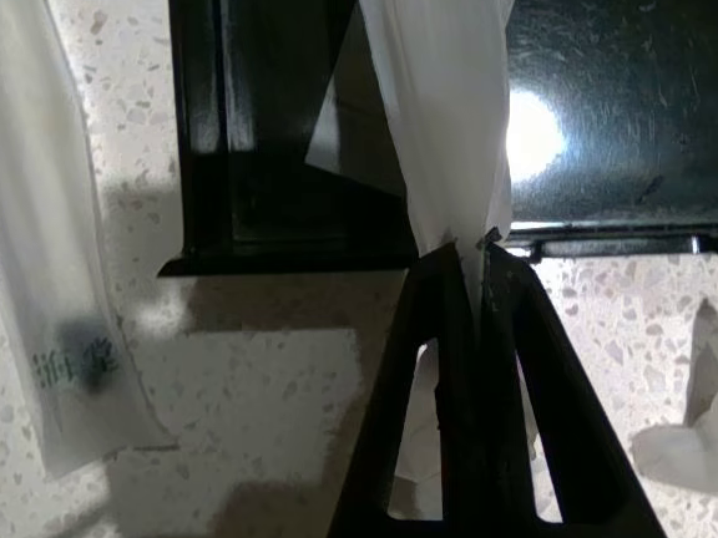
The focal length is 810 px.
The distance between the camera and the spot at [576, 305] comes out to 23 centimeters.
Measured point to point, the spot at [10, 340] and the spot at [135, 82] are 8 centimeters apart.
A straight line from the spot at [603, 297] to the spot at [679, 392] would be 4 centimeters long.
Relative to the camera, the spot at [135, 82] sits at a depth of 23 centimeters.
